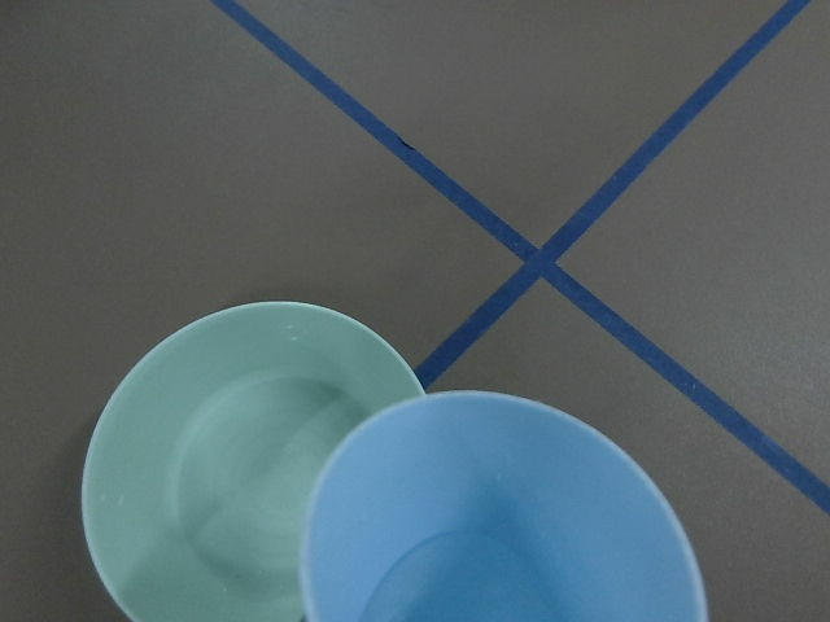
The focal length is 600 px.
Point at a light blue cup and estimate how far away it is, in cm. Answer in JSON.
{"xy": [471, 506], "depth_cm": 17.7}
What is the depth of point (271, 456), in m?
0.244
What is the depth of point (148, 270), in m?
0.280
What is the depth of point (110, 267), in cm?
28.0
